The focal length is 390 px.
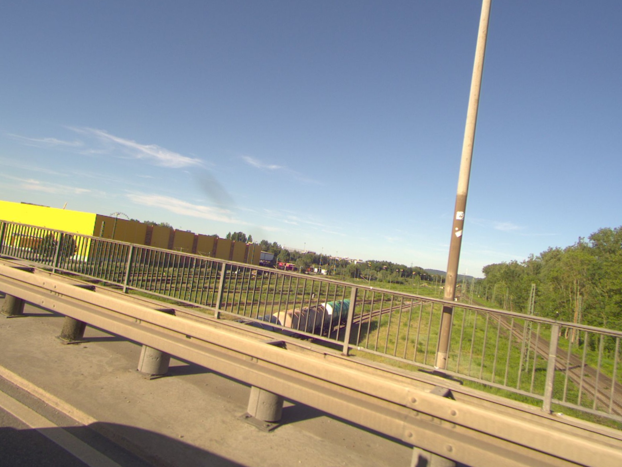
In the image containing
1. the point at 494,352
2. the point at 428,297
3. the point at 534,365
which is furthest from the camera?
the point at 494,352

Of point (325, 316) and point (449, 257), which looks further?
point (325, 316)

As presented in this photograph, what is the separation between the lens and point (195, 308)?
61128mm

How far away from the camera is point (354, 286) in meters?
5.69

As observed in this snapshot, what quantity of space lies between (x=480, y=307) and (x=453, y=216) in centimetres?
127

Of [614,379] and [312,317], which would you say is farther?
[614,379]

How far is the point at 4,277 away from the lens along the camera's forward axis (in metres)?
4.66

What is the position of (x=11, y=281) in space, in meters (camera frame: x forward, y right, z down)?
(4.64, -3.59, 0.56)

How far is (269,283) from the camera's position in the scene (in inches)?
253

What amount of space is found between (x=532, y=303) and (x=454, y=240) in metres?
52.4

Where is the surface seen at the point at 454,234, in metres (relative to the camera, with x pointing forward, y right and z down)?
(5.40, 1.96, 0.02)

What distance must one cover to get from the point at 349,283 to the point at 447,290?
1337 mm

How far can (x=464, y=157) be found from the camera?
18.0 ft

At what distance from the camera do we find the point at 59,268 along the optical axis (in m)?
8.96

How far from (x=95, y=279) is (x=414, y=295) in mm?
6832

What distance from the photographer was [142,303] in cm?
5838

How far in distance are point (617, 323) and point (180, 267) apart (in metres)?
96.1

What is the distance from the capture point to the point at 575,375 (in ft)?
187

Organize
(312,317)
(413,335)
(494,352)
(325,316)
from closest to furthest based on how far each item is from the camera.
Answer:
(312,317)
(325,316)
(494,352)
(413,335)

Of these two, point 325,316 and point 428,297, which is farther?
point 325,316

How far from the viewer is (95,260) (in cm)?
852

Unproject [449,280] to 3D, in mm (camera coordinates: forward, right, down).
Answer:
(5369, 1876, 622)

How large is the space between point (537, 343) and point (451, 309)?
1.08 m
